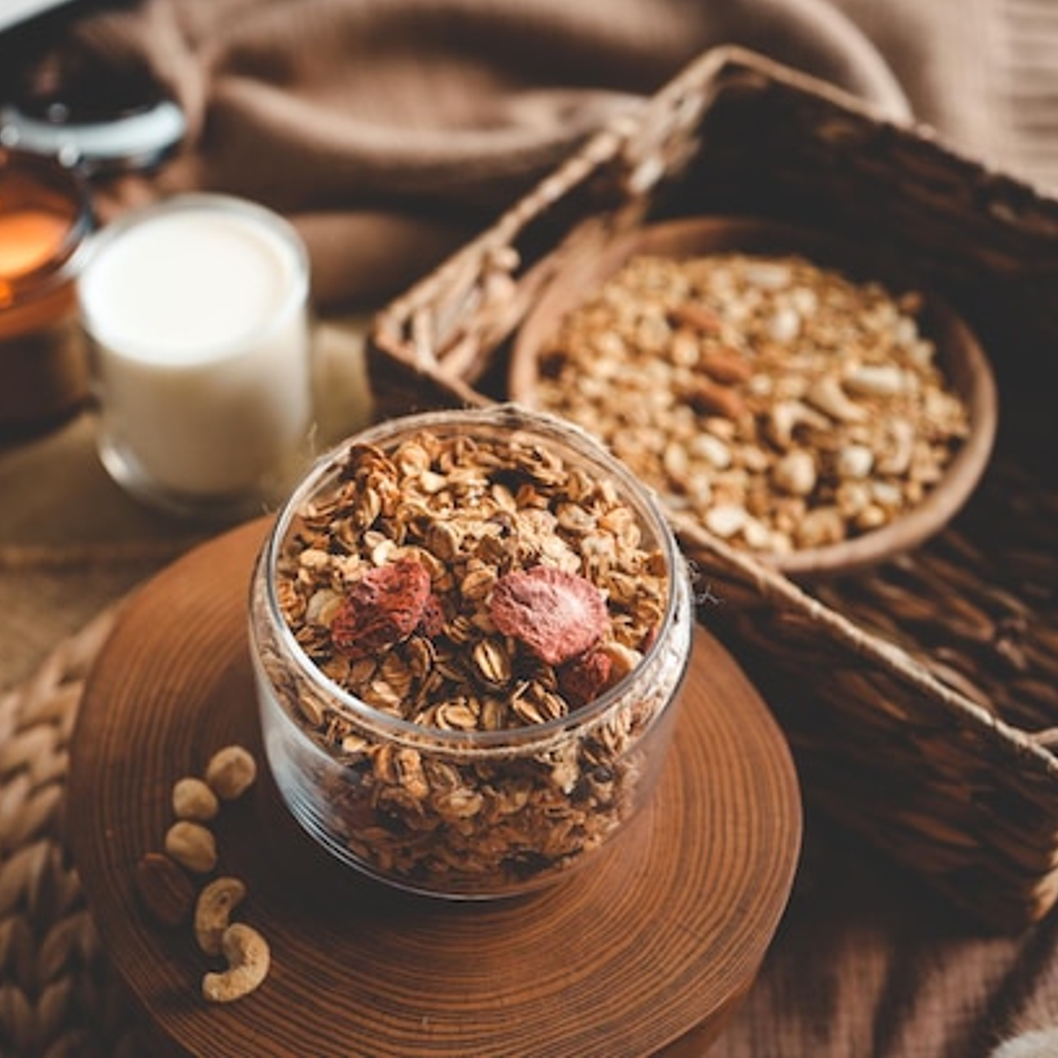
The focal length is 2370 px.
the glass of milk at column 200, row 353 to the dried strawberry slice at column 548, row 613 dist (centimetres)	23
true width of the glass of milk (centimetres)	8
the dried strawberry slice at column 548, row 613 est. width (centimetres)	3
